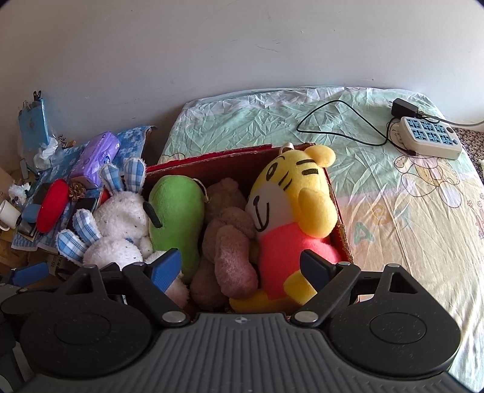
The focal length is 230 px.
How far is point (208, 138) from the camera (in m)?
0.49
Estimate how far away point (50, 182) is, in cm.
58.4
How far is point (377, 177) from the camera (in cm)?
35.9
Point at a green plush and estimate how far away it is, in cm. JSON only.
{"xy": [177, 197], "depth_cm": 24.6}
